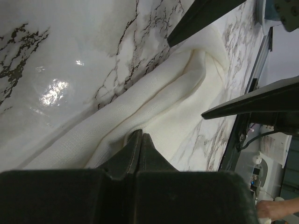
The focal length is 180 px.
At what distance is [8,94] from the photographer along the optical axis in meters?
0.082

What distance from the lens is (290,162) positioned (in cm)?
206.1

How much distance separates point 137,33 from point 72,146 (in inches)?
3.68

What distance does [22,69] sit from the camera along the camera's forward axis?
0.085 meters

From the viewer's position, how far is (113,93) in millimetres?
130

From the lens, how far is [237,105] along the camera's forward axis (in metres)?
0.118

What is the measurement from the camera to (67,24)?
0.098 metres

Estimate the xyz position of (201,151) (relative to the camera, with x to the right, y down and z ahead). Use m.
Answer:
(0.081, 0.058, 0.289)

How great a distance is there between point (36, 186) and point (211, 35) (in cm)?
20.7

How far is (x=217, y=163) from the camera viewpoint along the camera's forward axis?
1.208 feet

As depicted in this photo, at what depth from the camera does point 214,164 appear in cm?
35.5

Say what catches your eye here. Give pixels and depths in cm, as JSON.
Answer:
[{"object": "napkin", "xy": [154, 98], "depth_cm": 14.8}]

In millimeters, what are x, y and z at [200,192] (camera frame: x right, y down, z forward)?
(9, 13, 31)

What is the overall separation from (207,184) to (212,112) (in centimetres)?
10.9

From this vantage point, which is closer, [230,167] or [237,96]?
[237,96]

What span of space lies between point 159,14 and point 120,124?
0.101 m

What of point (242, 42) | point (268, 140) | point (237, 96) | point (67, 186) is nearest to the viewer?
point (67, 186)

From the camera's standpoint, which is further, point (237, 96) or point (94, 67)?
point (237, 96)
